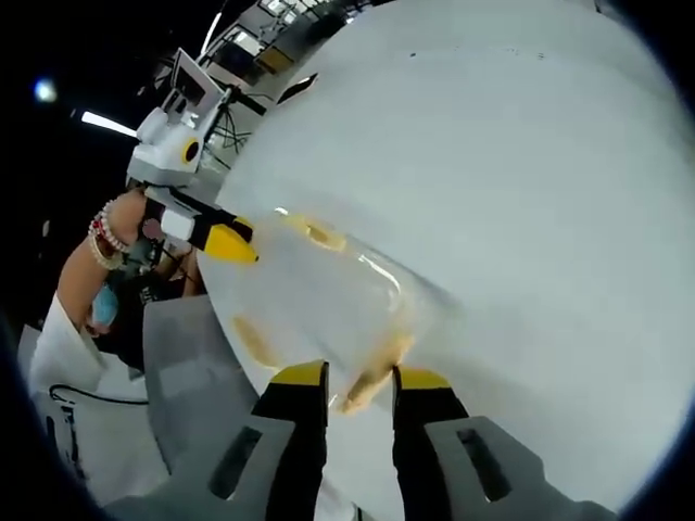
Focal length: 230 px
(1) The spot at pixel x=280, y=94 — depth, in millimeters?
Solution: Around 552 mm
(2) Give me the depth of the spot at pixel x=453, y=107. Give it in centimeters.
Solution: Around 20.0 cm
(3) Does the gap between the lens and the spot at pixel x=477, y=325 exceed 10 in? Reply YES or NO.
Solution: NO
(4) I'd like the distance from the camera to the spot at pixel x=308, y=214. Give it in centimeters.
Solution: Around 29.1 cm
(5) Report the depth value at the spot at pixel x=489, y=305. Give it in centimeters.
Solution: Around 14.9 cm
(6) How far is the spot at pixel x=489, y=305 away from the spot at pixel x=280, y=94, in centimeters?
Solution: Around 77.0 cm
